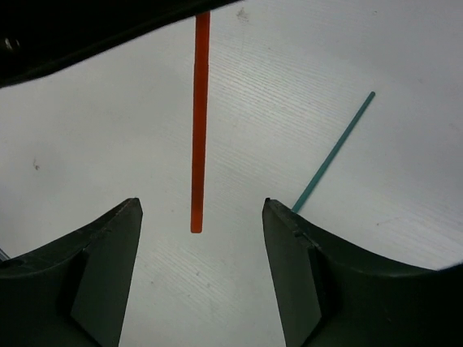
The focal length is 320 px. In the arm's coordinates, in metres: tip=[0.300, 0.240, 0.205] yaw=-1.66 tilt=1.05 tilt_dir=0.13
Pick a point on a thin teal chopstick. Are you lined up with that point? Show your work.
Thin teal chopstick: at (299, 204)
Where the gripper would land if lowered straight down: (273, 208)
Gap right in the picture: about 0.026 m
Gap up in the picture: about 0.003 m
Picture right, in the arm's axes = (cos(yaw), sin(yaw)) = (cos(-1.66), sin(-1.66)) = (-0.089, -0.996)
Picture up, in the arm's axes = (-sin(yaw), cos(yaw)) = (0.996, -0.089)
Move = gap right * picture right + gap up * picture up = 0.026 * (-0.089, -0.996) + 0.003 * (0.996, -0.089) = (0.001, -0.026) m
Goal = tip + move = (0.300, 0.240) + (0.001, -0.026) = (0.301, 0.214) m
Distance to move = sqrt(0.001^2 + (-0.026)^2) = 0.026 m
Lined up (within 0.02 m)? 0.026 >= 0.02, so no
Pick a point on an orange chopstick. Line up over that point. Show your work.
Orange chopstick: at (201, 19)
Where the gripper would land if lowered straight down: (273, 208)
Gap right in the picture: about 0.020 m (as if seen from straight overhead; perspective puts the point's pixel left of the landing spot)
Gap up in the picture: about 0.060 m
Picture right, in the arm's axes = (cos(yaw), sin(yaw)) = (cos(-1.66), sin(-1.66)) = (-0.089, -0.996)
Picture up, in the arm's axes = (-sin(yaw), cos(yaw)) = (0.996, -0.089)
Move = gap right * picture right + gap up * picture up = 0.020 * (-0.089, -0.996) + 0.060 * (0.996, -0.089) = (0.058, -0.025) m
Goal = tip + move = (0.300, 0.240) + (0.058, -0.025) = (0.358, 0.215) m
Distance to move = sqrt(0.058^2 + (-0.025)^2) = 0.063 m
Lined up before moving (within 0.02 m)? 0.063 >= 0.02, so no
